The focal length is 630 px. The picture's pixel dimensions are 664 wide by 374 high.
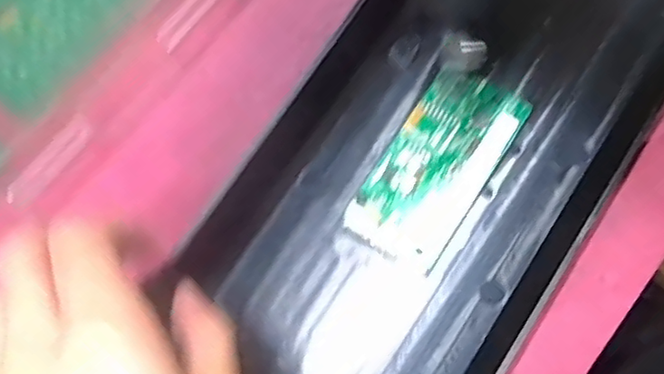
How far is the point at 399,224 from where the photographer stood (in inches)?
11.24

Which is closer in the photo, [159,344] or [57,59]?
[159,344]

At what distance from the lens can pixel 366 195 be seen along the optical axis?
294mm

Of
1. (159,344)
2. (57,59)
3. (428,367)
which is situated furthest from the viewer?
(57,59)

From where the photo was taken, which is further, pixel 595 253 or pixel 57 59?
pixel 57 59

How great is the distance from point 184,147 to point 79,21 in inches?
3.44

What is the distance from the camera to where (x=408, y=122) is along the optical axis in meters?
0.302

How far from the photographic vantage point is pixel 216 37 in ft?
1.100

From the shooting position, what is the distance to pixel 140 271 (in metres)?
0.254

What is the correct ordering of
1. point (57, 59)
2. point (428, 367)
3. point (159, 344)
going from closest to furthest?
point (159, 344)
point (428, 367)
point (57, 59)

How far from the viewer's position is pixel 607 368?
0.451 meters

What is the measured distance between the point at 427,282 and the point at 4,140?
21.6 cm

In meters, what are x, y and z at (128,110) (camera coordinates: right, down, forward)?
(-0.097, -0.036, 0.330)

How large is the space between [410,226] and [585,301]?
0.088 m

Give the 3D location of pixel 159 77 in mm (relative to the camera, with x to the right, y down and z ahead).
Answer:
(-83, -53, 335)

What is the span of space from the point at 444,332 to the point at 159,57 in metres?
0.197

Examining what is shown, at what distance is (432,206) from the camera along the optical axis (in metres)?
0.288

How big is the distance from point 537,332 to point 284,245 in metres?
0.123

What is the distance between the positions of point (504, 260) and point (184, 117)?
172 mm

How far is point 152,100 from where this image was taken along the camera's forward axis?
332 mm

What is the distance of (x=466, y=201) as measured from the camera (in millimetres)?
288

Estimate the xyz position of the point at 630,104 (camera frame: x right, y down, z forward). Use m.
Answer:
(0.147, -0.041, 0.296)
